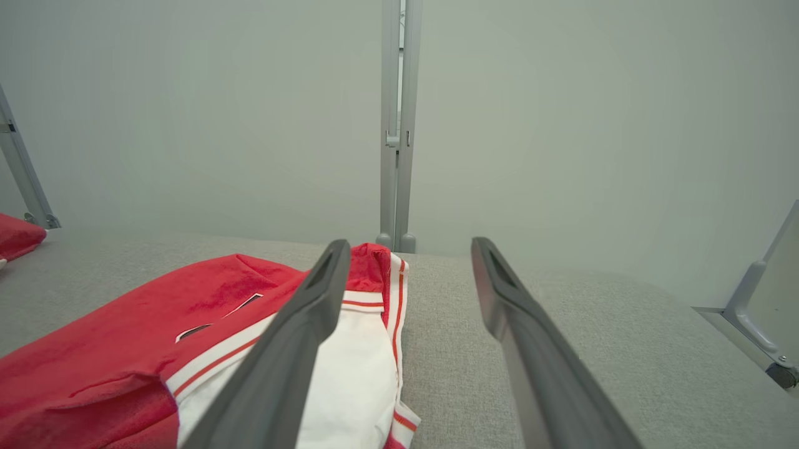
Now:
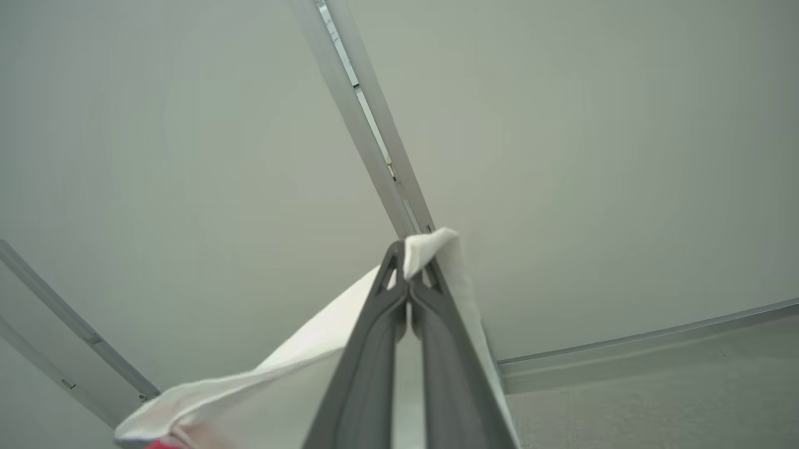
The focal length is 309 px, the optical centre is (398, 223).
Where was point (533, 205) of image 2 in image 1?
[498, 139]
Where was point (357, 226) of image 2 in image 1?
[354, 105]
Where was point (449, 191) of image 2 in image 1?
[441, 103]
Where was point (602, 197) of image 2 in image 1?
[547, 152]
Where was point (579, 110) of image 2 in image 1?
[554, 75]
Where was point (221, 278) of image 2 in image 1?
[200, 112]
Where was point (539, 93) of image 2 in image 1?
[532, 50]
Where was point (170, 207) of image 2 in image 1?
[184, 18]
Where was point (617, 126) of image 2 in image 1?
[574, 98]
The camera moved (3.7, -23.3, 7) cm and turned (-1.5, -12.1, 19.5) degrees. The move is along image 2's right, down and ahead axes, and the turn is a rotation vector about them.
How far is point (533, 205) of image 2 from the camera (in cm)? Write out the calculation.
In image 1: (498, 139)
Lens distortion: small
Corrected for the turn = (498, 139) rotated by (1.5, 12.1, -19.5) degrees = (536, 80)
Shift in y = 80 − 205 = -125 px
Pixels from centre = 80 − 223 = -143 px
Depth = (focal length × move down − pixels from centre × move ahead) ÷ shift = (309 × (-23.3) − (-143) × 7) ÷ (-125) = (-7199.7 − (-1001)) ÷ (-125) = -6198.7 ÷ (-125) = 49.6 cm
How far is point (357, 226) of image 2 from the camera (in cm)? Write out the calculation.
In image 1: (354, 105)
Lens distortion: small
Corrected for the turn = (354, 105) rotated by (1.5, 12.1, -19.5) degrees = (380, 109)
Shift in y = 109 − 226 = -117 px
Pixels from centre = 109 − 223 = -114 px
Depth = (focal length × move down − pixels from centre × move ahead) ÷ shift = (309 × (-23.3) − (-114) × 7) ÷ (-117) = (-7199.7 − (-798)) ÷ (-117) = -6401.7 ÷ (-117) = 54.7 cm
